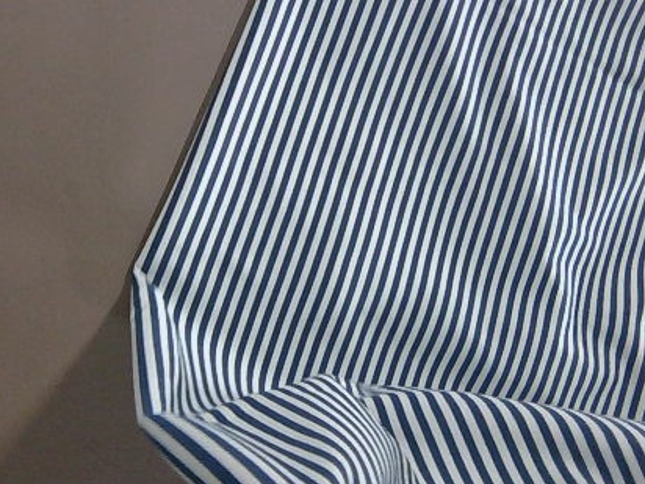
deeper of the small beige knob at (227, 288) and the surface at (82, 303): Can't see any small beige knob.
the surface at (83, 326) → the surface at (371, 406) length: 12.2 cm.
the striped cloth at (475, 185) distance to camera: 33.7 cm.
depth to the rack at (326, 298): No rack in view.
